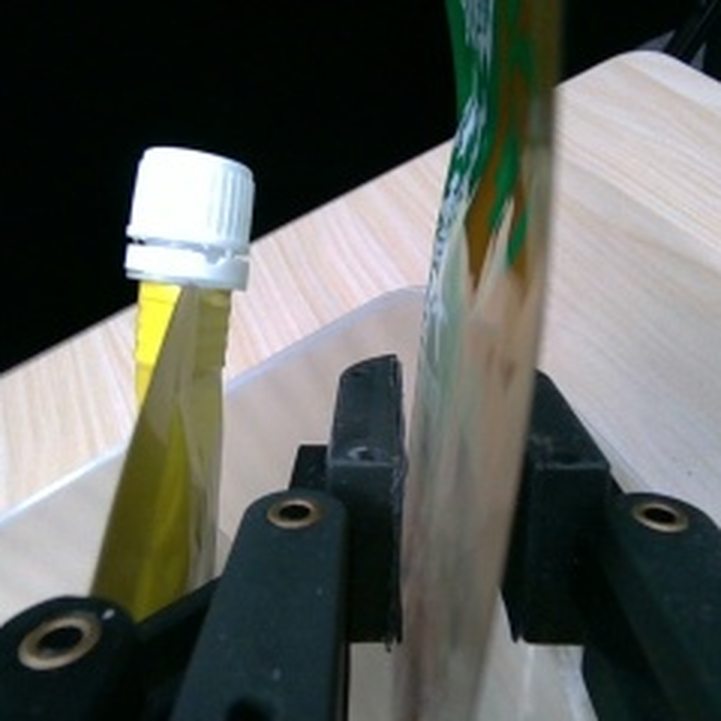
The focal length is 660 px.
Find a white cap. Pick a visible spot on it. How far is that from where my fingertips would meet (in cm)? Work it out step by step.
Where the fingertips would meet: at (426, 399), depth ≈ 11.2 cm
White cap: at (196, 187), depth ≈ 10.3 cm
Forward = object depth − fingertip depth = 10.3 − 11.2 = -0.9 cm
Right of the fingertips ≈ -3.7 cm
Down from the fingertips ≈ -3.4 cm
Straight-line distance = √(forward² + right² + down²) = √((-0.9)² + (-3.7)² + (-3.4)²) = 5.1 cm
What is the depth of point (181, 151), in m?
0.104
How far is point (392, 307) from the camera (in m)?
0.219
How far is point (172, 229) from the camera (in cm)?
10.2
